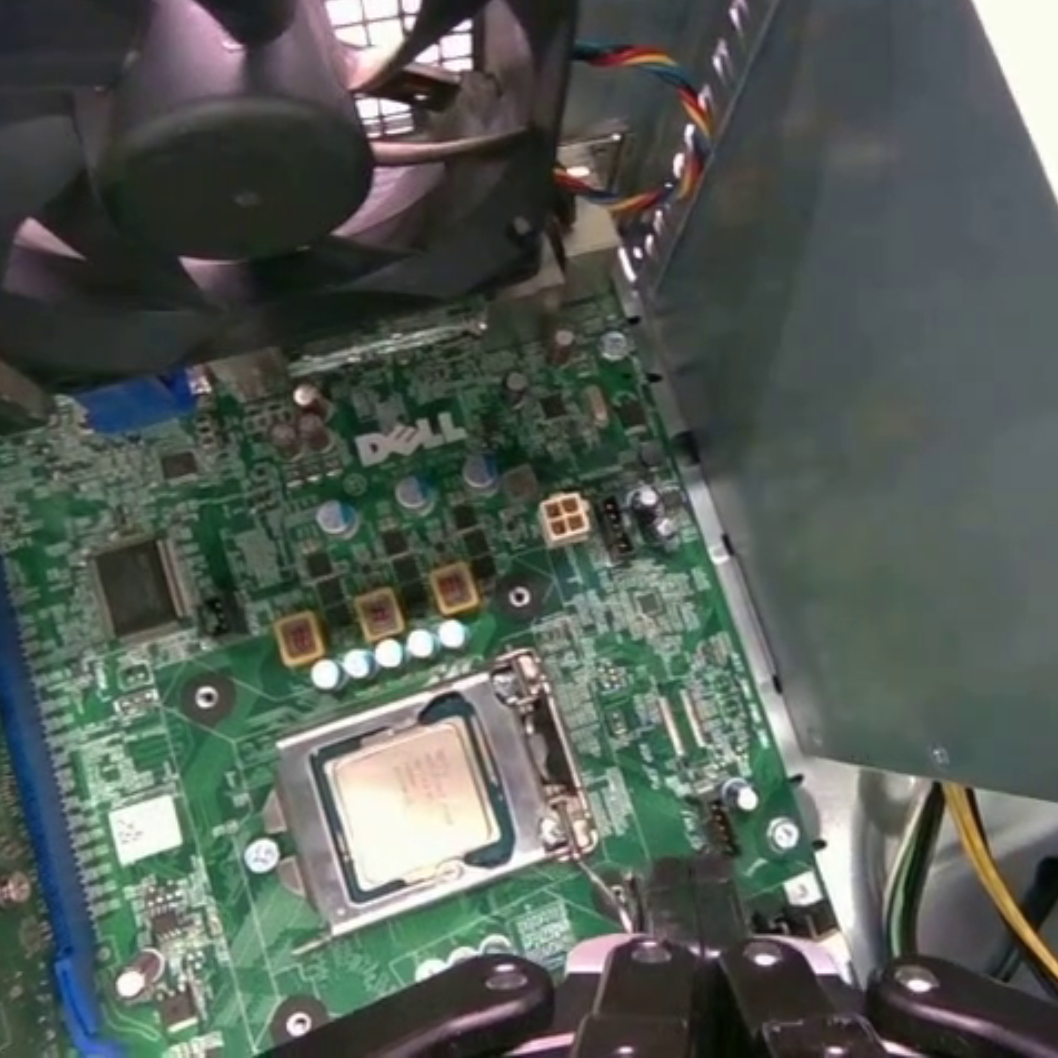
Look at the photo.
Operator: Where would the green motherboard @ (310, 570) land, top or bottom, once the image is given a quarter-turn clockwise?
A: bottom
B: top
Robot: B
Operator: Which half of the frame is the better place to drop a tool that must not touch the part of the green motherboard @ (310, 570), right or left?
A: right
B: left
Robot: A
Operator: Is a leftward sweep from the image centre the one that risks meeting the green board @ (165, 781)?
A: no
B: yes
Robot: B
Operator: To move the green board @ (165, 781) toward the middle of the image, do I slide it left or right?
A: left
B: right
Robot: B
